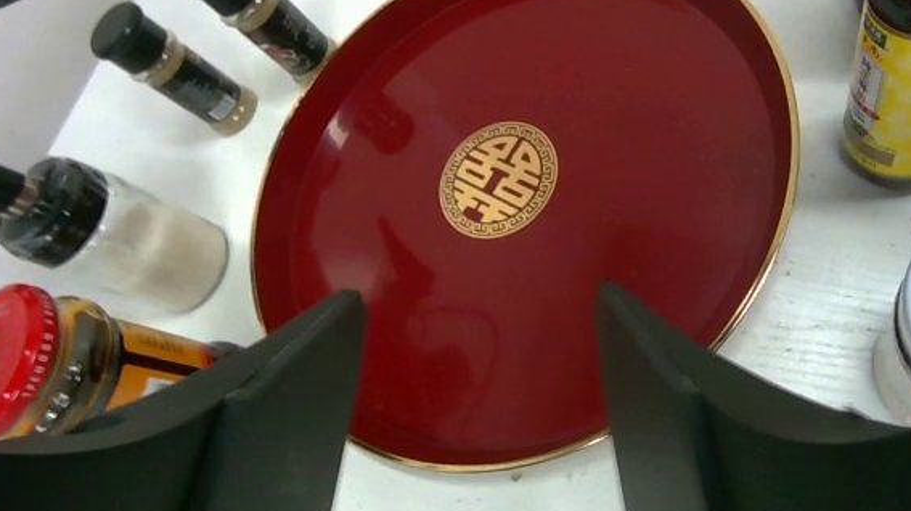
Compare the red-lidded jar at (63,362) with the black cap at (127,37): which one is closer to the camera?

red-lidded jar

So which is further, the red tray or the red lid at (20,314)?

red tray

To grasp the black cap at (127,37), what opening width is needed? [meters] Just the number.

0.042

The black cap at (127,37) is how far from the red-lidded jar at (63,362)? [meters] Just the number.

0.216

